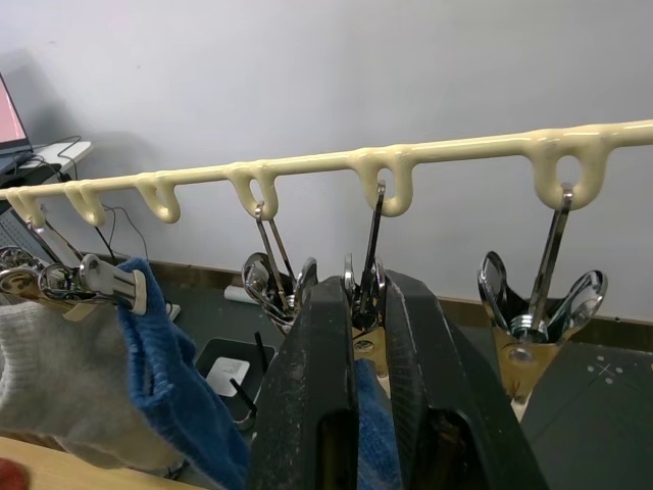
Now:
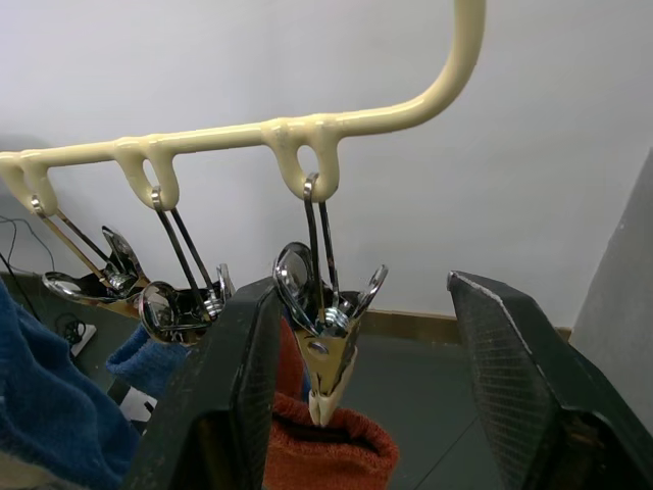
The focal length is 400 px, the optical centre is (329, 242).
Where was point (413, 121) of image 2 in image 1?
moved
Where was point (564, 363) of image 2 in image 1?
on the gripper
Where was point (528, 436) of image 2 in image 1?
on the gripper
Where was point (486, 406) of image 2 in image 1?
on the gripper
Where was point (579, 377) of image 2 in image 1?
on the gripper
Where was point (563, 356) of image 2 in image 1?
on the gripper
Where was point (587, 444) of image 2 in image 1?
on the gripper
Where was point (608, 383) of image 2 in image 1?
on the gripper
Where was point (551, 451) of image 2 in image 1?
on the gripper
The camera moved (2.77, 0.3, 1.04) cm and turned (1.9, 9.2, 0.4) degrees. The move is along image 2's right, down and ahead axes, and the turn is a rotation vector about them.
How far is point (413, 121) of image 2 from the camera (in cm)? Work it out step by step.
Same point in image 1: it moved, so can't triangulate
Estimated depth: about 13.4 cm
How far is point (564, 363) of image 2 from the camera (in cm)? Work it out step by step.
Same point in image 1: it moves with the camera, so can't triangulate
Estimated depth: about 6.6 cm
